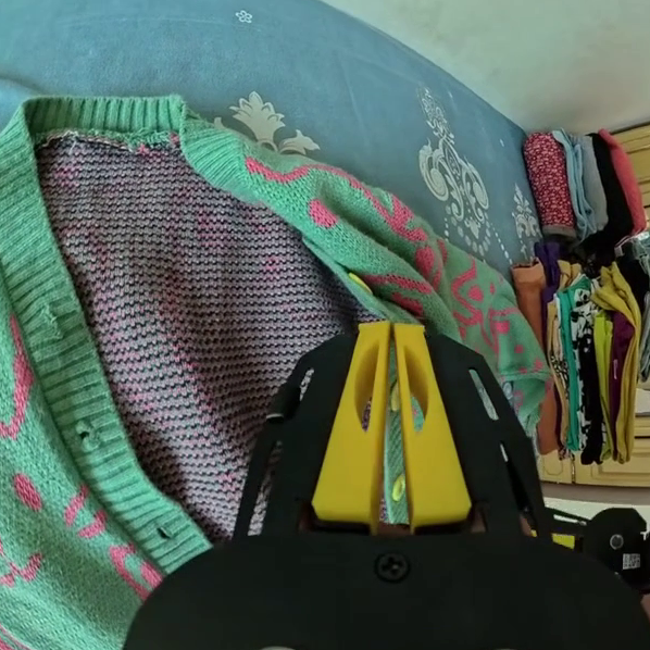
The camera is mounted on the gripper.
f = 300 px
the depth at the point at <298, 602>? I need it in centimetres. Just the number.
4.1
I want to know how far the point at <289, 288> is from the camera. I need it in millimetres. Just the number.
272
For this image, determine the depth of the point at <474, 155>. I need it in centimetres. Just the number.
58.2
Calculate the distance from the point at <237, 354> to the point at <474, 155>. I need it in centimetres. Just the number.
66.8
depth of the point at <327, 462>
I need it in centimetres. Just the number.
7.2
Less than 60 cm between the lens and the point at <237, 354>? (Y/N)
Y
